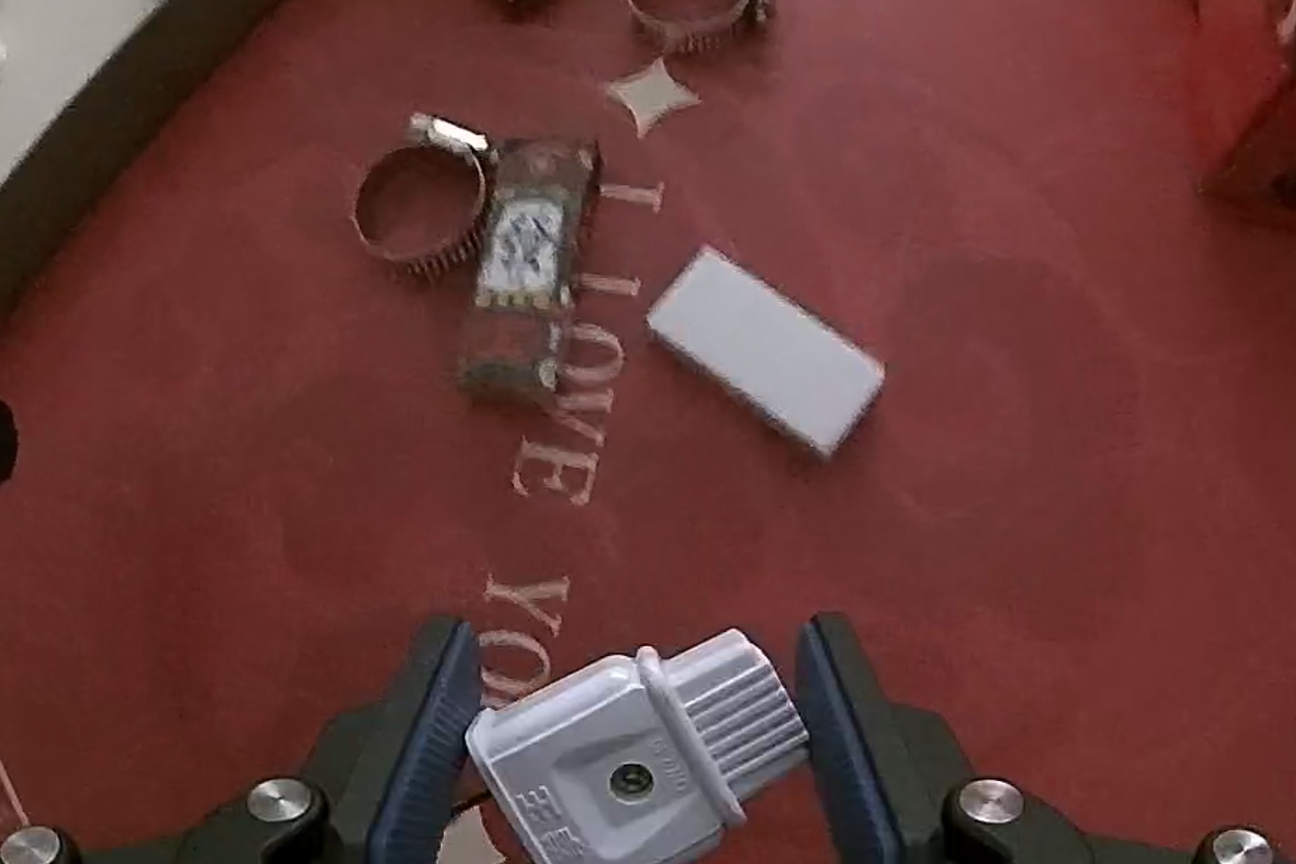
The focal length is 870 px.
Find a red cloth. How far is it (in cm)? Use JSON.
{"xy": [1052, 353], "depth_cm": 19.1}
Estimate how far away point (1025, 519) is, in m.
0.18
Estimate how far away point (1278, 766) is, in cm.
15.6
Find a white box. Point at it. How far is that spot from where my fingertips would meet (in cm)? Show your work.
Where the fingertips would meet: pixel (646, 652), depth ≈ 12.9 cm
White box: pixel (764, 370), depth ≈ 18.7 cm
Ahead = object depth - fingertip depth = 18.7 - 12.9 = 5.8 cm
Right of the fingertips ≈ 2.6 cm
Down from the fingertips ≈ -4.6 cm
Straight-line distance = √(ahead² + right² + down²) = √(5.8² + 2.6² + (-4.6)²) = 7.8 cm
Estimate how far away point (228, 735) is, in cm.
18.6
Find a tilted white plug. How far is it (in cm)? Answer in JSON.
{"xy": [638, 767], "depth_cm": 10.7}
